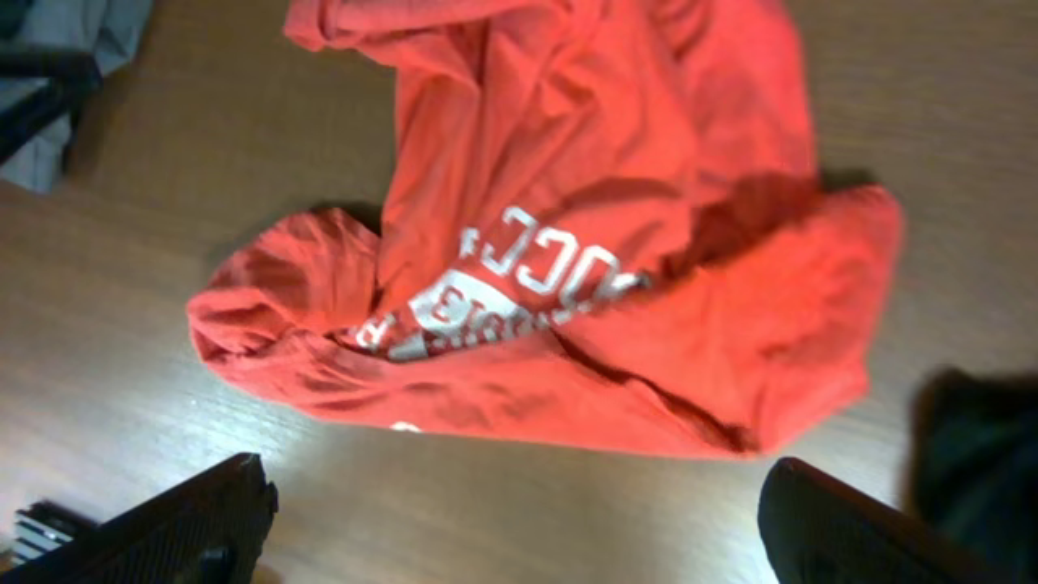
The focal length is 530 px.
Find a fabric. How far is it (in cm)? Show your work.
Position in the image: (610, 292)
Opposite edges: (273, 228), (899, 228)
Apparent span = 899 − 273 = 626 px
True span ≈ 43.9 cm
Distance = focal length × true span ÷ apparent span = 530 × 43.9 ÷ 626 = 37.2 cm
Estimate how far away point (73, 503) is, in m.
0.554
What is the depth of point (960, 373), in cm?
32.2
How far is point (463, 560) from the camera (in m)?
0.432
